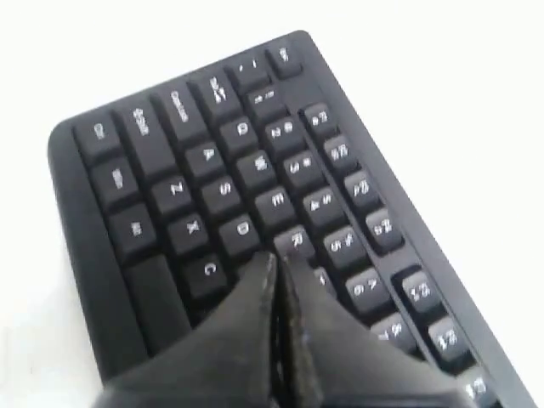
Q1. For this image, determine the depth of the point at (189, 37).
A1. ~23.8 cm

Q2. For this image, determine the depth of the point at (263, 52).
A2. ~21.4 cm

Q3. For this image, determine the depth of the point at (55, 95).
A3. ~21.7 cm

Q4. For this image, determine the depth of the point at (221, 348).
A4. ~6.8 cm

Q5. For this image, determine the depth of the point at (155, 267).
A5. ~17.1 cm

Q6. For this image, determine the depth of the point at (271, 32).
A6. ~24.3 cm

